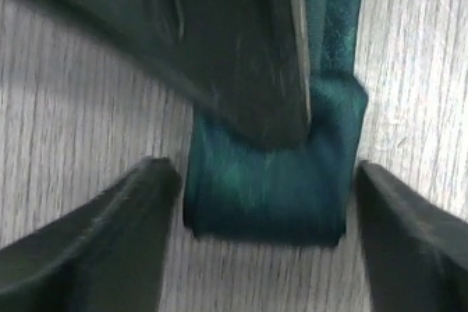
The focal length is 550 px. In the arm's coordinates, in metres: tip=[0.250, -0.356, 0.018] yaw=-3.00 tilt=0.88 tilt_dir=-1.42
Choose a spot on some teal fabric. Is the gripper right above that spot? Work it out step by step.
Teal fabric: at (284, 197)
Where the gripper would land: (263, 173)
Error right in the picture ≈ 0.005 m
Error up in the picture ≈ -0.004 m
Picture right, in the arm's axes = (cos(yaw), sin(yaw)) = (cos(-3.00), sin(-3.00)) = (-0.990, -0.141)
Picture up, in the arm's axes = (-sin(yaw), cos(yaw)) = (0.141, -0.990)
Move = error right × picture right + error up × picture up = 0.005 × (-0.990, -0.141) + (-0.004) × (0.141, -0.990) = (-0.006, 0.003) m
New position = tip + move = (0.250, -0.356) + (-0.006, 0.003) = (0.244, -0.353) m
Length of the move = √((-0.006)² + 0.003²) = 0.007 m
Lined up (within 0.02 m)? 0.007 < 0.02, so yes
